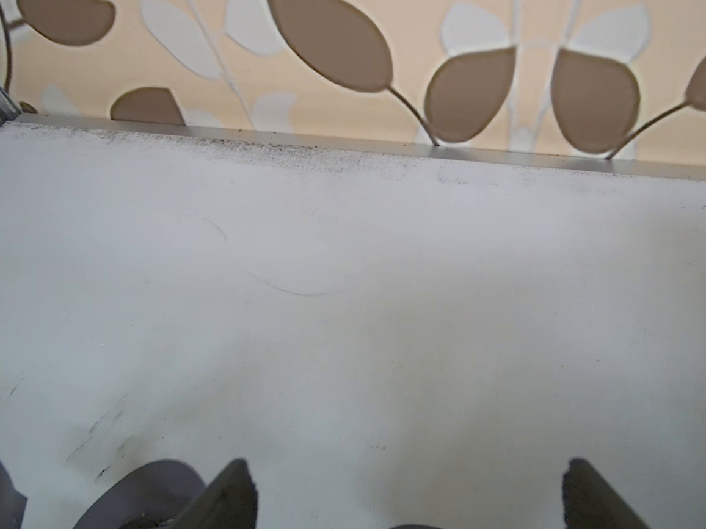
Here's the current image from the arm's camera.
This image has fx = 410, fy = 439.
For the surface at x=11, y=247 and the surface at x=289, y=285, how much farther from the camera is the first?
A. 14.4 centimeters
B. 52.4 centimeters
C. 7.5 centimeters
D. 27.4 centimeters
C.
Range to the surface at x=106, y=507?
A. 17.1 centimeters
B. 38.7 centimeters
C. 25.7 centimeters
C.
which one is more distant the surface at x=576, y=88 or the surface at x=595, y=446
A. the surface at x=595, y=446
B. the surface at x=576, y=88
B.
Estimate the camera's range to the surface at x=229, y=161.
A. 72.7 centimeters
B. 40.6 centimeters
B.
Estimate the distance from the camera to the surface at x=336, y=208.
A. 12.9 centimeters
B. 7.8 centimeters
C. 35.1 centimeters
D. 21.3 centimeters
C.
